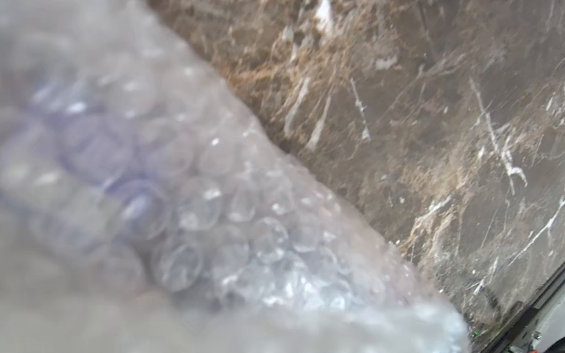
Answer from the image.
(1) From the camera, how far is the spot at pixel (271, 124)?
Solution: roughly 132mm
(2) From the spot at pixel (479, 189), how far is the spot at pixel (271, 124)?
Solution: roughly 214mm
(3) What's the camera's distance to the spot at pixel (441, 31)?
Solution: roughly 195mm
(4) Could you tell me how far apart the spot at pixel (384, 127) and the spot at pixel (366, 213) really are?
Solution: roughly 44mm
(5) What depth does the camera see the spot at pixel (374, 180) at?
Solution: roughly 187mm
